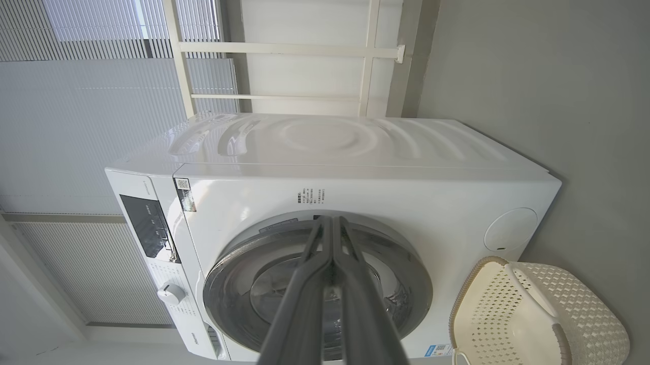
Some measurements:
how far away is the railing located at [285, 47] from the camera in this shot
Reply in plain English.

I'd estimate 99.9cm.

Based on this photo, what's the distance between the railing located at [285, 47] and the control panel located at [149, 227]? Reply in plain English.

Roughly 85.3cm in a straight line.

Estimate the distance from the camera to the knob located at [170, 293]. Reply in plain English.

51.4cm, roughly.

which is nearer, the control panel located at [149, 227] or the spot at pixel [139, 107]
Reply in plain English.

Pretty sure it's the control panel located at [149, 227].

How far from the camera would you say the spot at pixel [158, 172] is? Reply in plain English.

Its depth is about 39.7cm.

Find the depth of the spot at pixel [244, 286]. Reply in plain English.

I'd say 48.3cm.

distance from camera to the spot at pixel [162, 211]? Reply in plain English.

I'd estimate 42.4cm.

What's the distance from my viewpoint to the spot at pixel [336, 51]? Reply in plain English.

It's about 100.5cm away.

